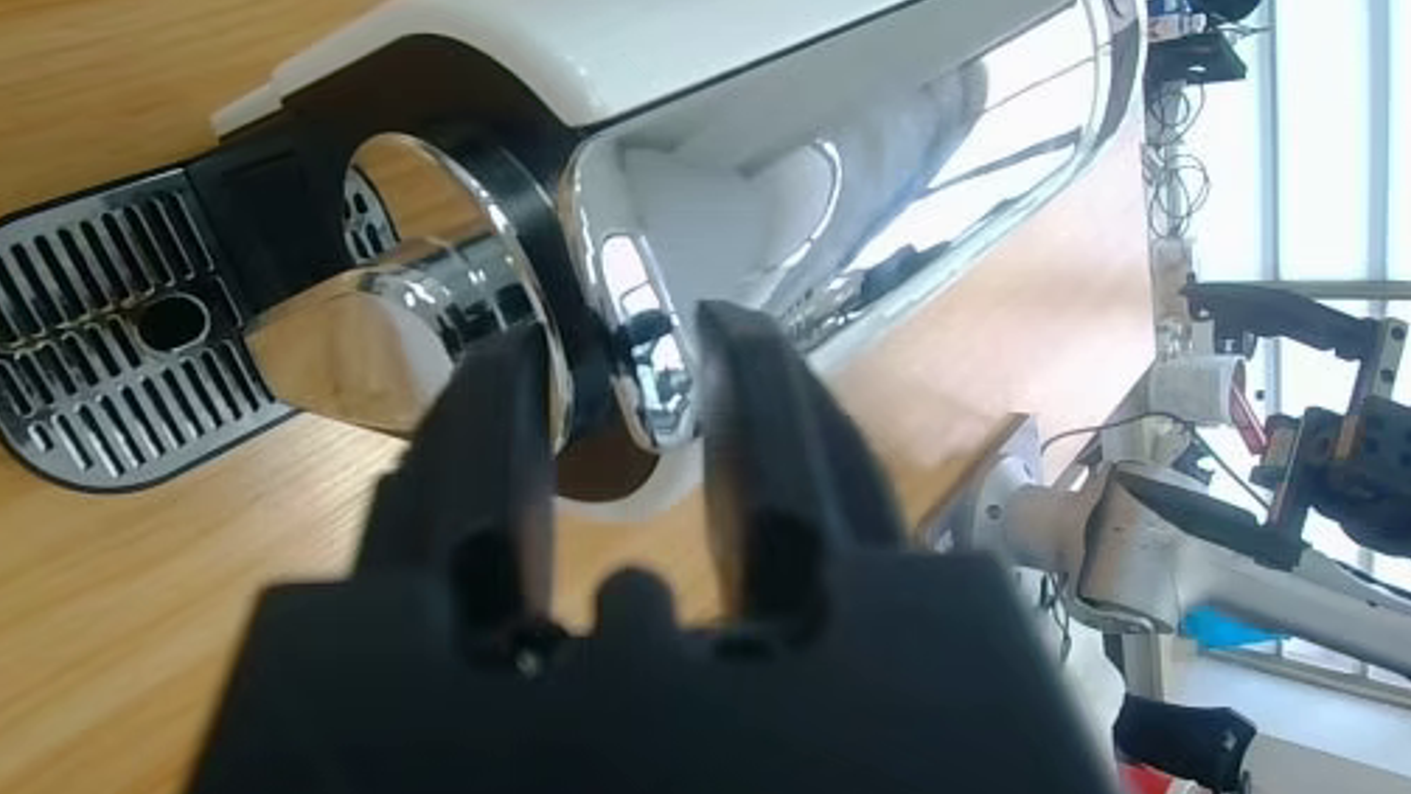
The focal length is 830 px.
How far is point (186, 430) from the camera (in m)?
0.257
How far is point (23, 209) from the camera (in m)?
0.224
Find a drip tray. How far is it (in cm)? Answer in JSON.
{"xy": [91, 324], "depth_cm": 23.6}
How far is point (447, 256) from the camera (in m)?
0.132
